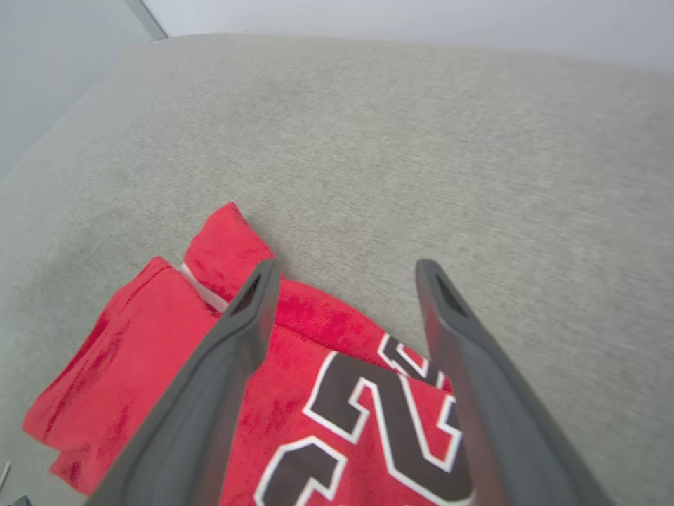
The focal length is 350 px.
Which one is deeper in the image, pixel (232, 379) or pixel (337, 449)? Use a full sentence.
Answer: Seen from the camera, of pixel (337, 449) and pixel (232, 379) the further one is pixel (337, 449).
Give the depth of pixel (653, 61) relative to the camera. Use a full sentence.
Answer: The camera is separated from pixel (653, 61) by 14.2in.
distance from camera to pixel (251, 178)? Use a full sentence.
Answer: From where the picture was taken, pixel (251, 178) is about 11.1in away.
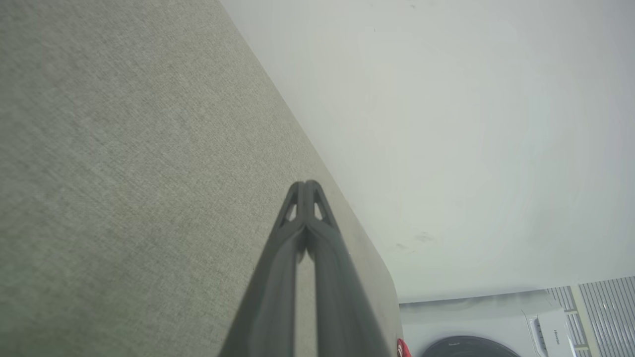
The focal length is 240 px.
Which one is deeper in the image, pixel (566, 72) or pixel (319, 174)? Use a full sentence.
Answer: Seen from the camera, of pixel (319, 174) and pixel (566, 72) the further one is pixel (566, 72).
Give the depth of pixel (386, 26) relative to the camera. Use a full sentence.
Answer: The camera is separated from pixel (386, 26) by 18.9in.
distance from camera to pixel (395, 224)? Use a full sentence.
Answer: From where the picture was taken, pixel (395, 224) is about 33.2in away.
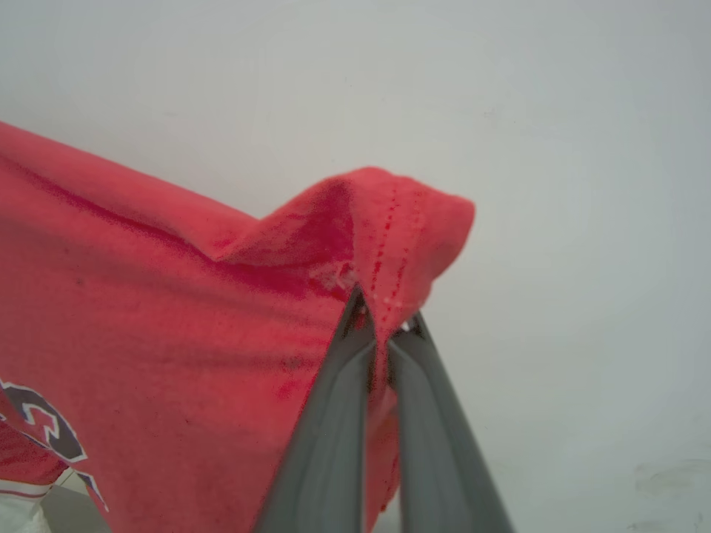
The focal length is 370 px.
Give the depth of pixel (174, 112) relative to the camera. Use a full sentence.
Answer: The camera is separated from pixel (174, 112) by 13.2in.
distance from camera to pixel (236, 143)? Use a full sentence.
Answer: From where the picture was taken, pixel (236, 143) is about 13.3in away.
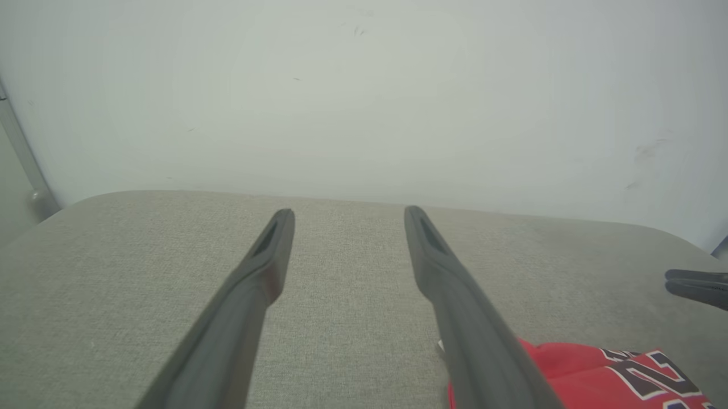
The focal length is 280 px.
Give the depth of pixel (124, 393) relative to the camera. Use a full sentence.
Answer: The camera is separated from pixel (124, 393) by 7.2in.
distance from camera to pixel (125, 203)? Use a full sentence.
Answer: From where the picture was taken, pixel (125, 203) is about 15.7in away.
